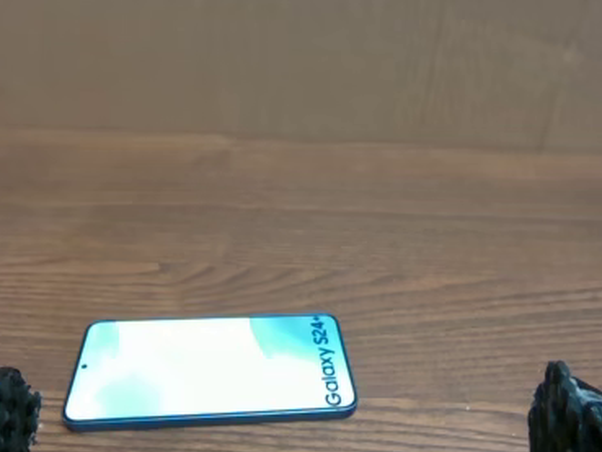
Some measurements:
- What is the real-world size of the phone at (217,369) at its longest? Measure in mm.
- About 156 millimeters.
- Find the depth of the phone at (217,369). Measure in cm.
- About 30.3 centimeters.
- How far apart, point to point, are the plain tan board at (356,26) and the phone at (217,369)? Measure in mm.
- About 400 millimeters.
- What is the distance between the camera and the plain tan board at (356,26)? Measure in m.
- About 0.561 meters.
